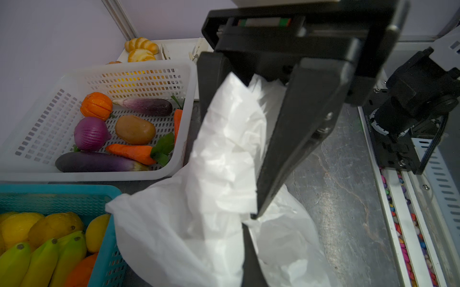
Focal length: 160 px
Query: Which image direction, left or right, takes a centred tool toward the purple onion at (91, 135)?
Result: Left
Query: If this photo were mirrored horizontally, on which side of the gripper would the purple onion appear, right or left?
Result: Right
